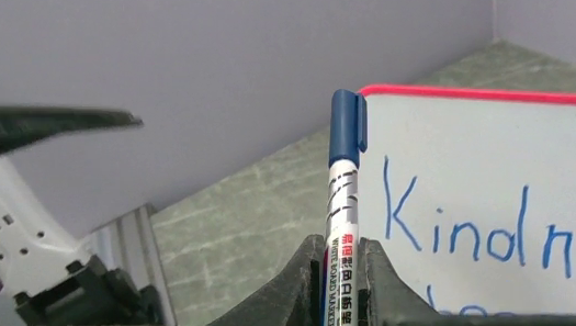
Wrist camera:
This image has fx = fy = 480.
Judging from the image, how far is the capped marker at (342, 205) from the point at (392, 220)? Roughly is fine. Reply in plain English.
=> Roughly 168 mm.
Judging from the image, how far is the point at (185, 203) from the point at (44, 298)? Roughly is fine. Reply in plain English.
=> Roughly 344 mm.
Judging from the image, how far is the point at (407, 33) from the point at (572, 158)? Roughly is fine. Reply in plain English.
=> Roughly 637 mm.
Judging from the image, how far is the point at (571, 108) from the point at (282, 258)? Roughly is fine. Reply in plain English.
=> Roughly 425 mm.
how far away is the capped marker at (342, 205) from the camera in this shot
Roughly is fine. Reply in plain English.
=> Depth: 150 mm.
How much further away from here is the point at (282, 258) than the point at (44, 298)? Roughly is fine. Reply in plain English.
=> Looks like 160 mm.
